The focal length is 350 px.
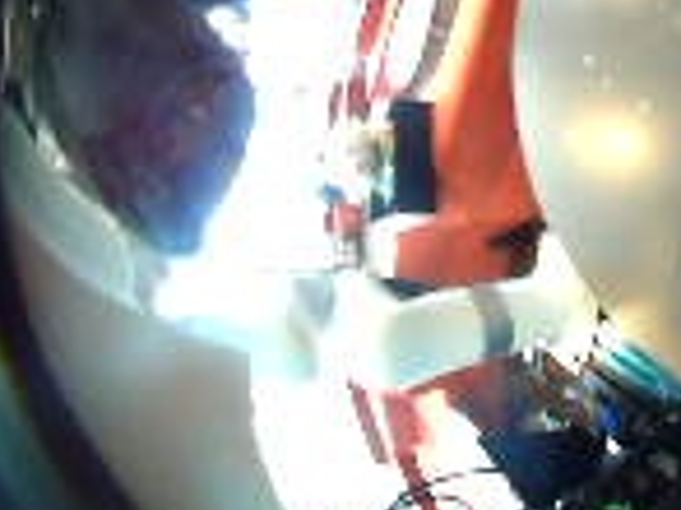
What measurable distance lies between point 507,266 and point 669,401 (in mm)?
1479

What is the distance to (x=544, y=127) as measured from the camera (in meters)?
0.38

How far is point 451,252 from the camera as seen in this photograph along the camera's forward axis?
1635mm

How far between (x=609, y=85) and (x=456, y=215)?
1.00m

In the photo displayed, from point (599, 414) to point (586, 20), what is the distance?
59.2 centimetres

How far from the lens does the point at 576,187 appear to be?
0.33 metres

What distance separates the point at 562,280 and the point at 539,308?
66 millimetres

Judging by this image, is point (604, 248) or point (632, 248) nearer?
point (632, 248)

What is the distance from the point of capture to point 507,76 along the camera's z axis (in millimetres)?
859

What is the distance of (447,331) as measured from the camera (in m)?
0.42

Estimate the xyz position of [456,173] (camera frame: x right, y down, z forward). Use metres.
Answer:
(0.346, -0.246, 1.096)

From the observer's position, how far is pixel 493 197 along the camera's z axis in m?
1.17

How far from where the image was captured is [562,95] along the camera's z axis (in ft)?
1.09

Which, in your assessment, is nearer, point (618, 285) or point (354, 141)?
point (618, 285)

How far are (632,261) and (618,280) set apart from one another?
0.03 meters

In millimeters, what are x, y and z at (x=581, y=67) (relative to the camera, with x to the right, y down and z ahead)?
(246, -204, 293)

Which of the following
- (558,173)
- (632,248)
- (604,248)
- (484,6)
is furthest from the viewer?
(484,6)

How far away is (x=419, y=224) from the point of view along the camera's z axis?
4.619ft

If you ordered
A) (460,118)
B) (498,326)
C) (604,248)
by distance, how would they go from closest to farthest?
(604,248) < (498,326) < (460,118)

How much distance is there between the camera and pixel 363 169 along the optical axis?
4.598ft

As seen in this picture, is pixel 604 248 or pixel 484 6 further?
pixel 484 6

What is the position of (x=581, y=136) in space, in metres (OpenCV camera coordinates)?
(0.248, -0.119, 0.311)

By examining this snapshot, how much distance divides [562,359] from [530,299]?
0.15 meters
